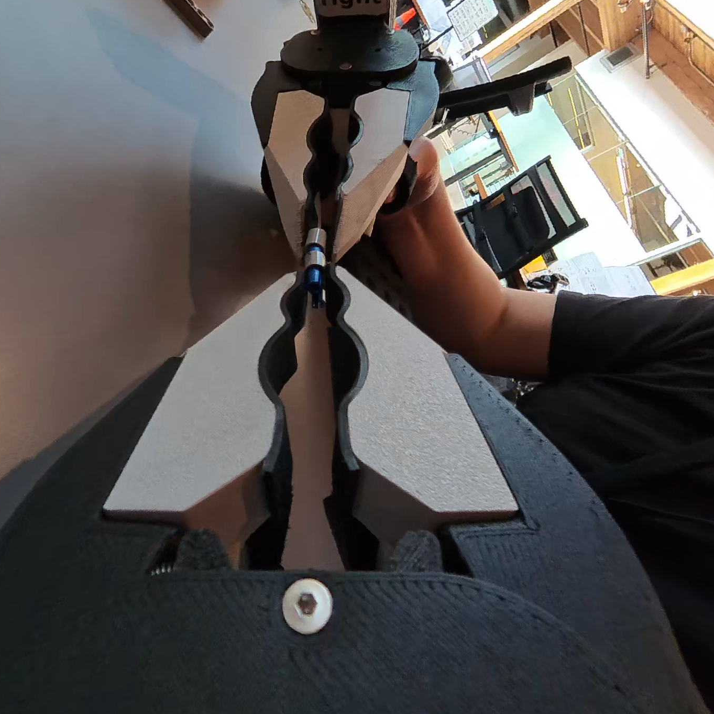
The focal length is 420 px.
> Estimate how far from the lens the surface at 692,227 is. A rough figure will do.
Approximately 519 centimetres.
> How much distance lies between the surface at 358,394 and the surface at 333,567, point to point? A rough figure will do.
Close to 14 centimetres.
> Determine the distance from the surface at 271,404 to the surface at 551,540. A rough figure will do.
5 centimetres
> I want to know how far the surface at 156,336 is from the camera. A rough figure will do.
Maybe 15 centimetres.
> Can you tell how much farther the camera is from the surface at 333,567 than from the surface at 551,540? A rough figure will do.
Just about 13 centimetres.
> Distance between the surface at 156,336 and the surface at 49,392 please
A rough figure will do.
Approximately 4 centimetres.
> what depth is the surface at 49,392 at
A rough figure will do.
Its depth is about 11 centimetres.
